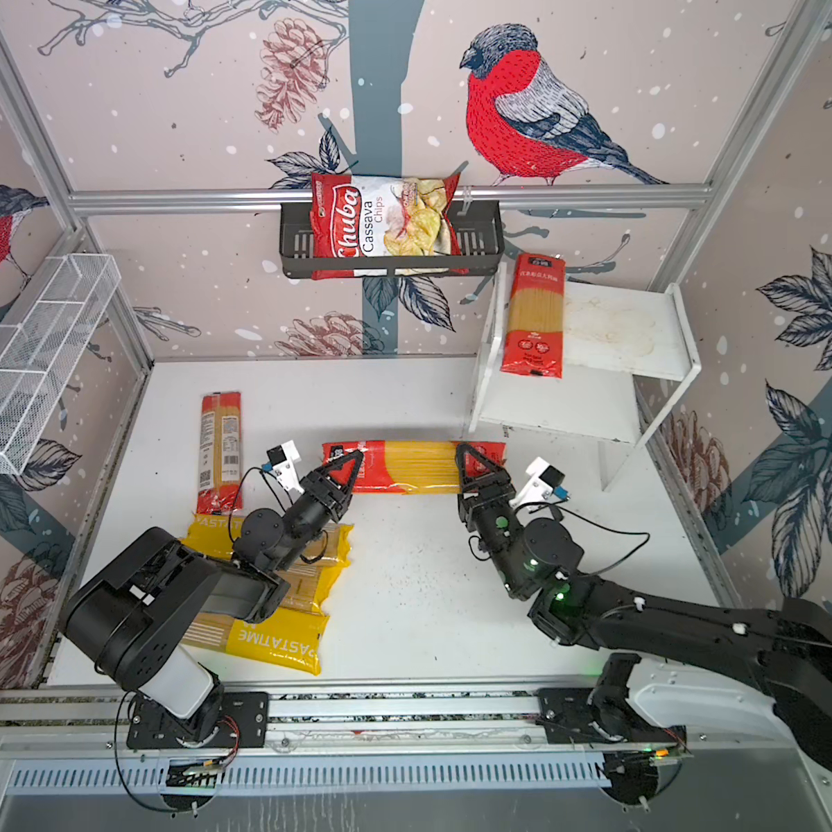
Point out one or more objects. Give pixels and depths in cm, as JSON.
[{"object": "white wire mesh basket", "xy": [0, 425], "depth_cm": 71.8}, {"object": "red cassava chips bag", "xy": [352, 215], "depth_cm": 88.6}]
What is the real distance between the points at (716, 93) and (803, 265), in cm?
33.5
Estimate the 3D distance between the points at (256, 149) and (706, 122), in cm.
78.6
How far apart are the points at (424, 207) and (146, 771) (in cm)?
96.0
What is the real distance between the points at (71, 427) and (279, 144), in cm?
66.9
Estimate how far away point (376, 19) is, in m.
0.774
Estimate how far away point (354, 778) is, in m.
0.704
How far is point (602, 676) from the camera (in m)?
0.683
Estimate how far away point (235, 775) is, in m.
0.707
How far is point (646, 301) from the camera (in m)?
0.858
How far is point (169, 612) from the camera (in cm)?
46.2
